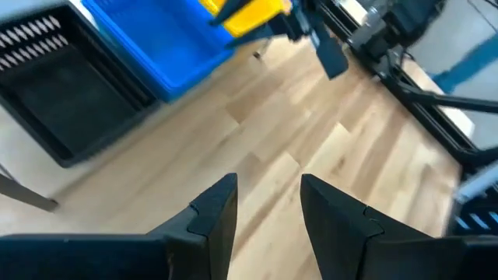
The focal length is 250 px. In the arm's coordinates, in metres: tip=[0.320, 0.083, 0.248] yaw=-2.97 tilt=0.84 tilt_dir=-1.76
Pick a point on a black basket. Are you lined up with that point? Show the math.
Black basket: at (54, 92)
Where the gripper would land, going straight down: (185, 233)
Error right in the picture ≈ -0.182 m
Error up in the picture ≈ 0.156 m
Picture right, in the arm's axes = (cos(yaw), sin(yaw)) = (cos(-2.97), sin(-2.97)) = (-0.985, -0.171)
Picture up, in the arm's axes = (-sin(yaw), cos(yaw)) = (0.171, -0.985)
Move = error right × picture right + error up × picture up = -0.182 × (-0.985, -0.171) + 0.156 × (0.171, -0.985) = (0.206, -0.123) m
Goal = tip + move = (0.320, 0.083) + (0.206, -0.123) = (0.526, -0.040) m
Distance to move = √(0.206² + (-0.123)²) = 0.240 m
Lined up (within 0.02 m)? 0.240 ≥ 0.02, so no
